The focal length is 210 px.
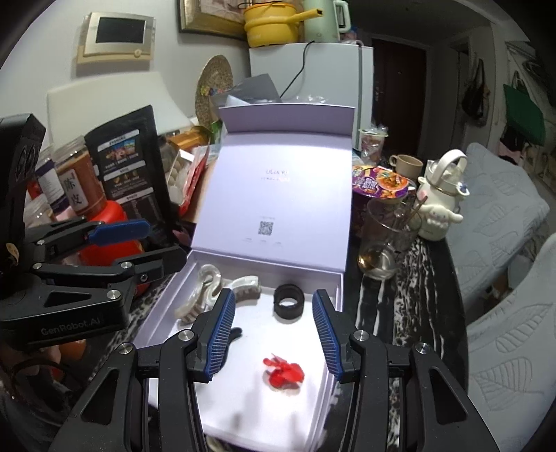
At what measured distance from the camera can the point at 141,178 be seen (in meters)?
0.294

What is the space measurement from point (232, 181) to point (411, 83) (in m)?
3.626

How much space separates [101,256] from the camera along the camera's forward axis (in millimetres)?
232

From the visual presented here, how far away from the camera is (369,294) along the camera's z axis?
293mm

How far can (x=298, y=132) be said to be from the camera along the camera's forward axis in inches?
12.85

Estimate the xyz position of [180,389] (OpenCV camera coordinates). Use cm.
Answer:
(-2.8, 4.6, 4.8)

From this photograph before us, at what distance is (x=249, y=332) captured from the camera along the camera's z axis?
0.260 metres

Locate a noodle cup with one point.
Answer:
(382, 182)

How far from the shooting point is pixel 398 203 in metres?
0.296

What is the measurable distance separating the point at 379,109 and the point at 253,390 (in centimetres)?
373.2

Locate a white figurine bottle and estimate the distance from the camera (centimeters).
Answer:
(440,202), 30.1 centimeters

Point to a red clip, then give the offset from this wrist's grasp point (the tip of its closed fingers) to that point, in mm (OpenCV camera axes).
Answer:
[283, 374], offset (9, 109, 65)

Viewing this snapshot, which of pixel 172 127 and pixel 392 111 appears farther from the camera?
pixel 392 111

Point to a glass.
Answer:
[386, 240]

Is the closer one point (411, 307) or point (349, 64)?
point (411, 307)

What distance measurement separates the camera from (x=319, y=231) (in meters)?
0.275

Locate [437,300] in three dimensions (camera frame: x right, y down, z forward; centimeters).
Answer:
(26.8, 10.3, 26.4)

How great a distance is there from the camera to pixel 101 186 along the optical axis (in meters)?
0.271

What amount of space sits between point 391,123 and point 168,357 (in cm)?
380.5

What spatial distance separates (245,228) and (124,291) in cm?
21.9

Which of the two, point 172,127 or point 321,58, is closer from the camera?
point 172,127
